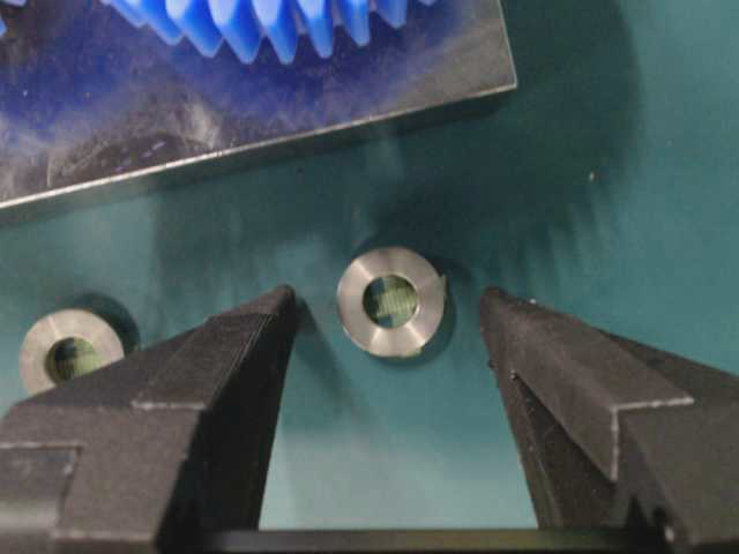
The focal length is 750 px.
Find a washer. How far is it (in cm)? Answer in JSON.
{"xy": [393, 299], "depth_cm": 17.5}
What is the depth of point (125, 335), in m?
0.176
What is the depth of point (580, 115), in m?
0.173
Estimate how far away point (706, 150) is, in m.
0.173
